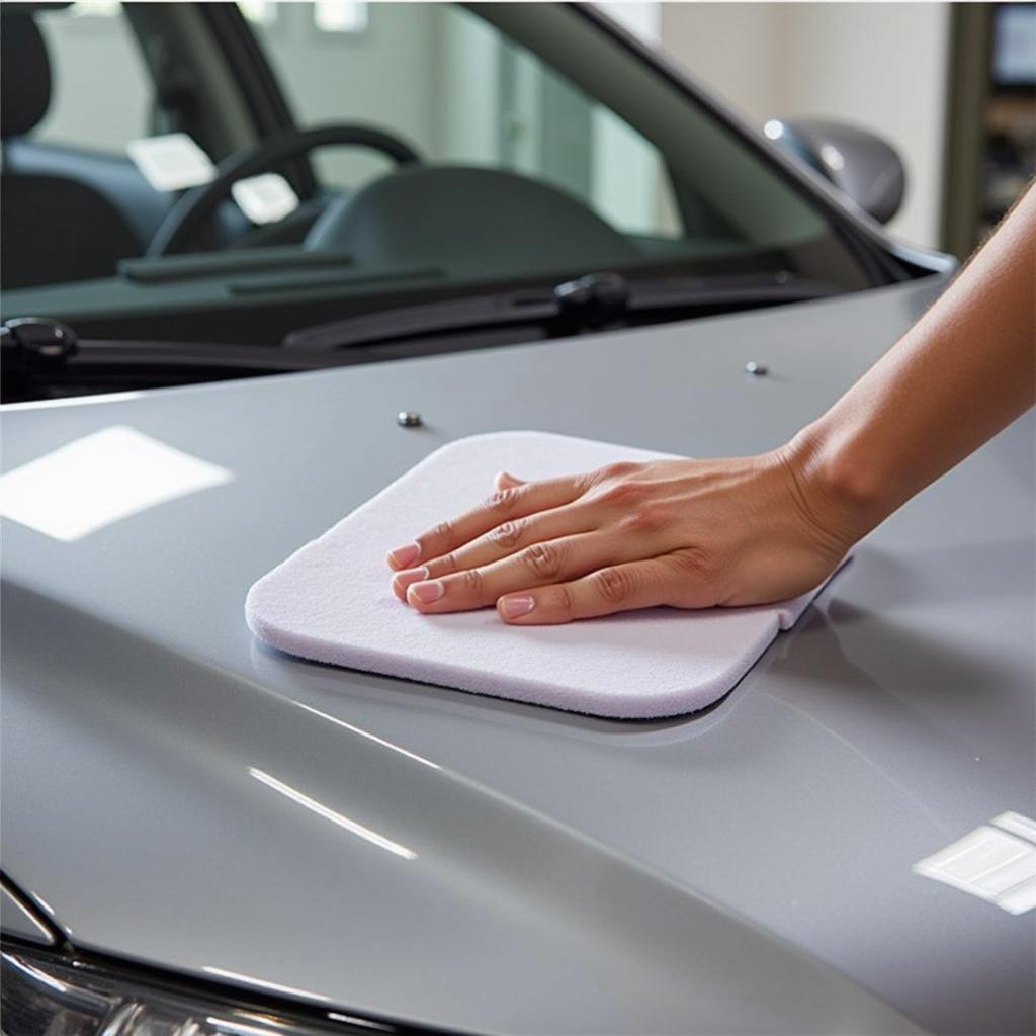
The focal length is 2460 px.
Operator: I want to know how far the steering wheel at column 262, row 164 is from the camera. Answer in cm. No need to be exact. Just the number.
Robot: 275
